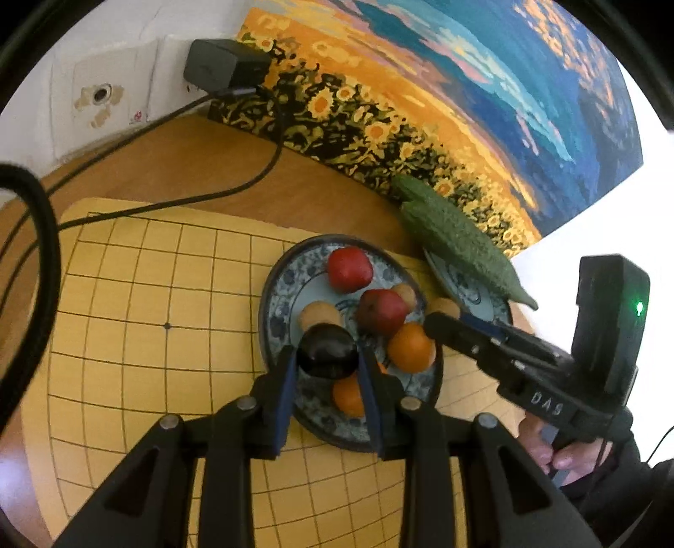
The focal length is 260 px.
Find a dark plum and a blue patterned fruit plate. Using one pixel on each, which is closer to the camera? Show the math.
Dark plum: at (327, 351), depth ≈ 11.0 cm
Blue patterned fruit plate: at (278, 304), depth ≈ 14.3 cm
Compare the depths: 11.0 < 14.3
Closer to the camera: dark plum
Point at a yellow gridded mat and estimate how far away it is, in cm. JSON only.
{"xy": [148, 304], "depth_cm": 11.3}
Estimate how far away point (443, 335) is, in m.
0.151
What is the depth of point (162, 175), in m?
0.152
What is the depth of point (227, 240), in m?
0.156
